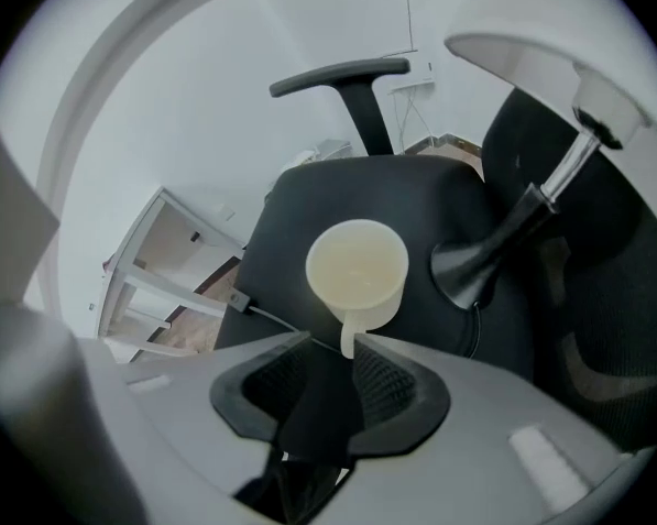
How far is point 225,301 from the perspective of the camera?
108.4 cm

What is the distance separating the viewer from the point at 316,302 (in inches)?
8.42

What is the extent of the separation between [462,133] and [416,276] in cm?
124.5

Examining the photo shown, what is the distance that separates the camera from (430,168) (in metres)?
0.235

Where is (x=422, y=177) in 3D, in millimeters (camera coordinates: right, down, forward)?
(157, -141, 236)

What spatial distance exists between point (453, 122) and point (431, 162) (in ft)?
3.447

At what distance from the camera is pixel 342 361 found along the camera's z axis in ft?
0.575

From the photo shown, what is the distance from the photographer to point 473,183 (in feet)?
0.670

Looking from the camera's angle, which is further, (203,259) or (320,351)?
(203,259)

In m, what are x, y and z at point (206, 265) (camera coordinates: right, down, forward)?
(-0.942, 0.036, 1.124)

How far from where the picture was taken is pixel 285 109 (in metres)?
0.606

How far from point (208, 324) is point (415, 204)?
1.446 metres

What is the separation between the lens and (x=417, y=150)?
2.950 feet

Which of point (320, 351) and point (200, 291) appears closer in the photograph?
point (320, 351)

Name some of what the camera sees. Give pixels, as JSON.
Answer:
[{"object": "cup", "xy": [358, 272]}]

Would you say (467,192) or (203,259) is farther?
(203,259)

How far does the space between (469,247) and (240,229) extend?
117.2 cm

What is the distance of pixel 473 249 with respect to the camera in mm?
157
